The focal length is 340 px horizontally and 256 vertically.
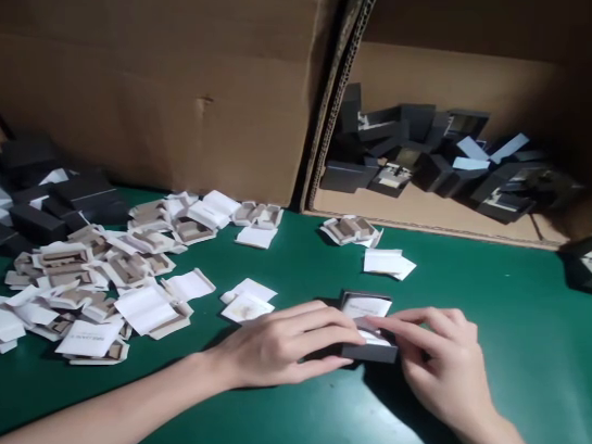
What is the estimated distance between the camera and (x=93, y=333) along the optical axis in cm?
26.3

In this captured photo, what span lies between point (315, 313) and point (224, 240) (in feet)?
0.615

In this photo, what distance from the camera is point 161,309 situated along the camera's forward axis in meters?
0.299

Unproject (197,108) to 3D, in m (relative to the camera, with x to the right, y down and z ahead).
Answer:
(-0.097, -0.143, 0.363)

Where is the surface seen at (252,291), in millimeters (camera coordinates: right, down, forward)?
(-46, 97, 346)

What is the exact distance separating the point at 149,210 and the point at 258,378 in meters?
0.288

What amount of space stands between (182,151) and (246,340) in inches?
11.36

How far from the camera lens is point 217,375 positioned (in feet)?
0.798

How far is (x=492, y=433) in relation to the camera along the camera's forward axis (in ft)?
0.743

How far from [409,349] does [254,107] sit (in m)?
0.323

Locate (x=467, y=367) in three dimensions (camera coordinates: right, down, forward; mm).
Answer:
(133, 147, 251)

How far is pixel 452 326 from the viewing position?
11.22 inches

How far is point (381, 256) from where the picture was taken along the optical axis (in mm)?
416

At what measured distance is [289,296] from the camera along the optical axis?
0.356 m

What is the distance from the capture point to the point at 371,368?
0.288m

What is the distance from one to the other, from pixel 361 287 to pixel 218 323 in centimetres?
16.6

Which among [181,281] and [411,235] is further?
[411,235]

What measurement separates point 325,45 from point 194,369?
355 millimetres

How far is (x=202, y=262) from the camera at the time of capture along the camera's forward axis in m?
0.378
